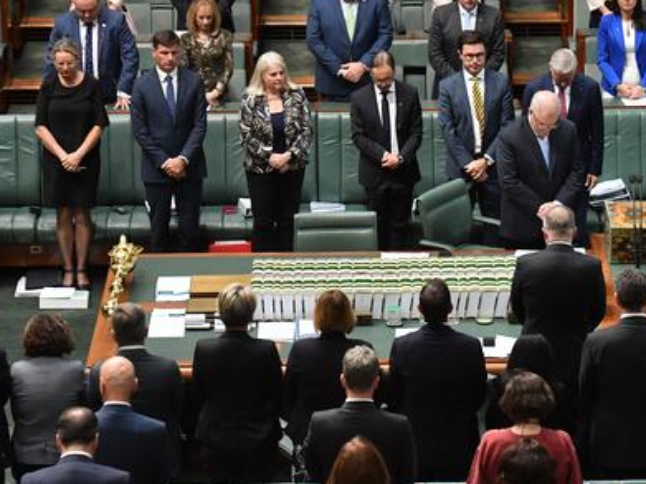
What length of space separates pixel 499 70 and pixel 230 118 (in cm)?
189

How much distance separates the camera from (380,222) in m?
13.5

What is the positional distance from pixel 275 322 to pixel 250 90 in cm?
208

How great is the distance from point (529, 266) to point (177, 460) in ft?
6.57

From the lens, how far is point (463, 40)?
13.2 metres

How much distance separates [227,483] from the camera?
33.3 feet

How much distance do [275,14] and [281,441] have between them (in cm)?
691

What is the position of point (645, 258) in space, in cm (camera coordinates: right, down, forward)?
(173, 9, 1195)

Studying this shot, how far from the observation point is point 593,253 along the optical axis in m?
12.2

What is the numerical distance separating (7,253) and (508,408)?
6121 millimetres

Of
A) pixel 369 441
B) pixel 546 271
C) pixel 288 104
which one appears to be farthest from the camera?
pixel 288 104

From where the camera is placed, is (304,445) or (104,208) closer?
(304,445)

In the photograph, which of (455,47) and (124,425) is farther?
(455,47)

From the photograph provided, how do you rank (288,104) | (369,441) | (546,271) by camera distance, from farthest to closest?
1. (288,104)
2. (546,271)
3. (369,441)

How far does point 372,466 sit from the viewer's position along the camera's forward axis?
7.96 metres

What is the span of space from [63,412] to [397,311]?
2.81m

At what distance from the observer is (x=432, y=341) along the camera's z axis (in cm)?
966

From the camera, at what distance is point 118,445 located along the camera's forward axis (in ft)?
28.9

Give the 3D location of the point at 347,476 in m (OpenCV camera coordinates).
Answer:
(0.09, 0.84, 7.96)

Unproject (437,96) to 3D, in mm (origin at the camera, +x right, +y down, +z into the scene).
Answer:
(769, -981, 14969)

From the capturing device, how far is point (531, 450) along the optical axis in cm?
807

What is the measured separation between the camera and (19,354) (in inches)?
500

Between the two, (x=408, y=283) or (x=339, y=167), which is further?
(x=339, y=167)
